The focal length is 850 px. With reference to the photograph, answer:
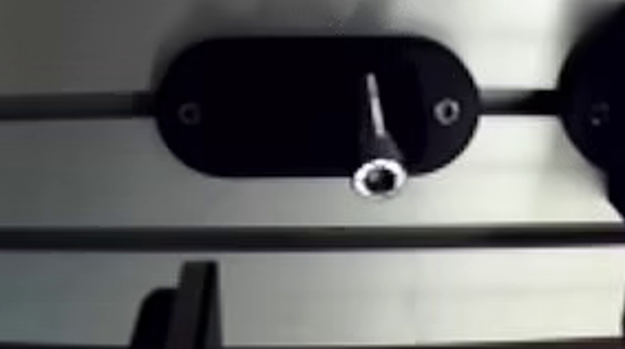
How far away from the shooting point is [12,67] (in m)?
0.27

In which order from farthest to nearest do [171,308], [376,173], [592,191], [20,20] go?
[592,191] → [20,20] → [376,173] → [171,308]

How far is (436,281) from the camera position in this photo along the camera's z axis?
306 mm

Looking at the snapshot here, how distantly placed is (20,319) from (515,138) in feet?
0.64

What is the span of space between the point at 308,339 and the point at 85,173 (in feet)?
0.34

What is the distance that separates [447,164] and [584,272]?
7.6 centimetres

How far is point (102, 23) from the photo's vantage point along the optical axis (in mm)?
268

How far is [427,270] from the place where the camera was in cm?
30.4

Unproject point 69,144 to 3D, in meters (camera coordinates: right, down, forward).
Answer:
(-0.083, -0.010, 0.283)

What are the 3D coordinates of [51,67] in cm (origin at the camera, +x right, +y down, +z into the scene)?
(-8.7, -3.6, 27.2)

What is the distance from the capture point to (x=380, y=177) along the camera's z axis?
23.7 cm

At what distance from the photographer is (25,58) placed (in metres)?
0.27

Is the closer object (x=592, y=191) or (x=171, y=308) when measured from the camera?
(x=171, y=308)

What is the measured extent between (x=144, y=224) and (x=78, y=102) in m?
0.05

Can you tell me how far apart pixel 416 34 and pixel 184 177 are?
9.2 centimetres

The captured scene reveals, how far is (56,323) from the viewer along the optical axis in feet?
1.01

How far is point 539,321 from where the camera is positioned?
313 millimetres

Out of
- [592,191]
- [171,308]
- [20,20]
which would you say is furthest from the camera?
[592,191]

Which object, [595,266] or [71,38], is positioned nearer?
[71,38]

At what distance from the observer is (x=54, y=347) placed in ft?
1.05

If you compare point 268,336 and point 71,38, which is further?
point 268,336

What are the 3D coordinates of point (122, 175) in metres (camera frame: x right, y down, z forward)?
(-0.065, 0.000, 0.287)

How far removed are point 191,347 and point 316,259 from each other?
0.17 m
